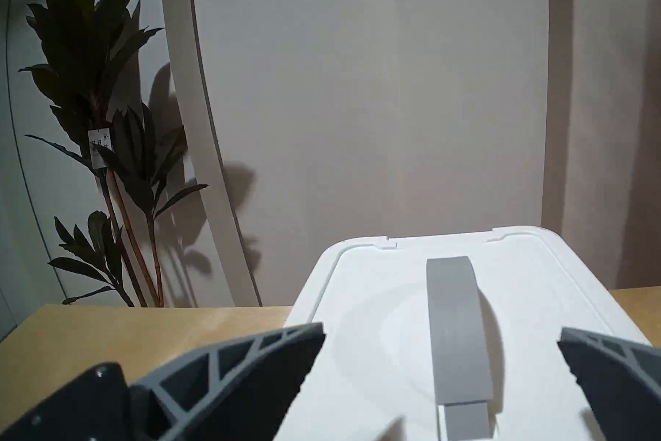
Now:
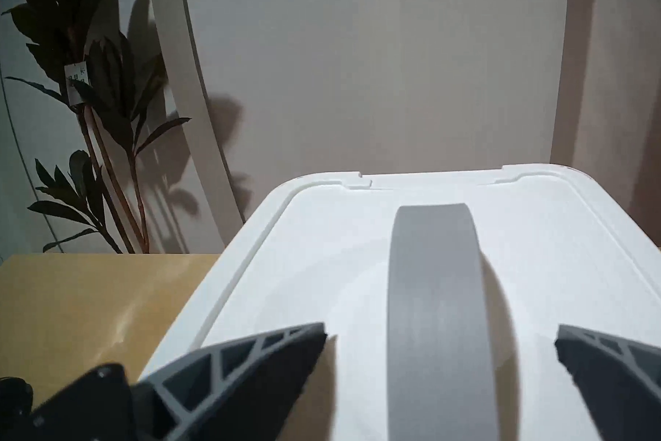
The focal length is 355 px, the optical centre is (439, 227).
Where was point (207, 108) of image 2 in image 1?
[223, 175]
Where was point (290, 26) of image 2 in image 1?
[301, 102]
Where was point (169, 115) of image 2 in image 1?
[187, 182]
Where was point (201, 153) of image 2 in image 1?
[216, 217]
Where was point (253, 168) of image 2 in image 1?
[264, 231]
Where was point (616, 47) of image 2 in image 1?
[595, 111]
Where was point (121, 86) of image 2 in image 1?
[143, 153]
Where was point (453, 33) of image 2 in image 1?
[448, 108]
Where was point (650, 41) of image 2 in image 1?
[627, 103]
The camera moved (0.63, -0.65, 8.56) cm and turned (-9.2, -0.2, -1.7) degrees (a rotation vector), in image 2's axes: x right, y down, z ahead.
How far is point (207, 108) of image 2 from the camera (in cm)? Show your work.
Same point in image 1: (223, 175)
Lens distortion: too large to triangulate
Depth ≈ 131.1 cm
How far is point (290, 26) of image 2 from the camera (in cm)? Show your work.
Same point in image 1: (301, 102)
Lens distortion: too large to triangulate
Depth ≈ 117.6 cm
